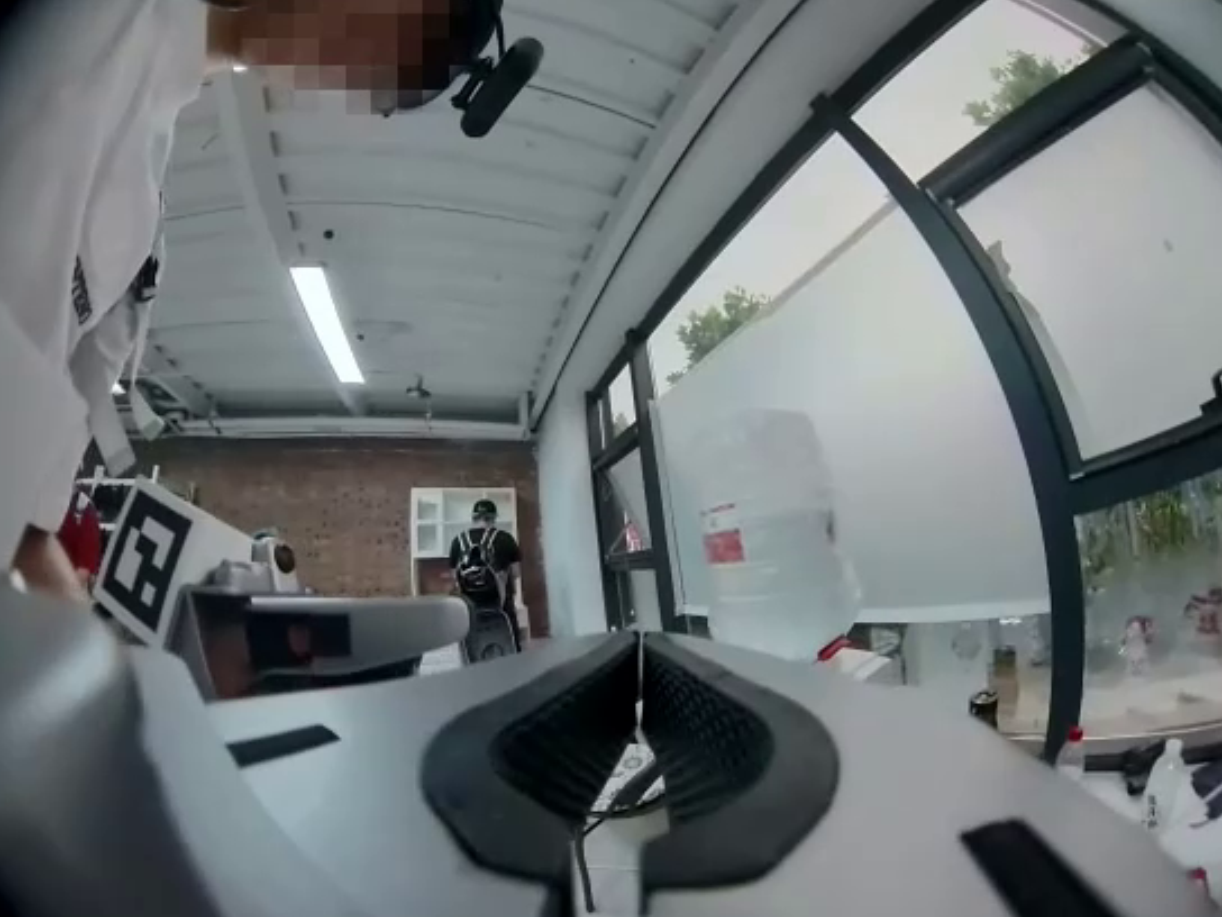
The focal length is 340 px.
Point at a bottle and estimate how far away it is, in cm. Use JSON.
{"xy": [773, 547], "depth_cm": 52.0}
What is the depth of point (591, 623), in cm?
255.3
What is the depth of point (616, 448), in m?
2.529
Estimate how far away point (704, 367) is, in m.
1.661
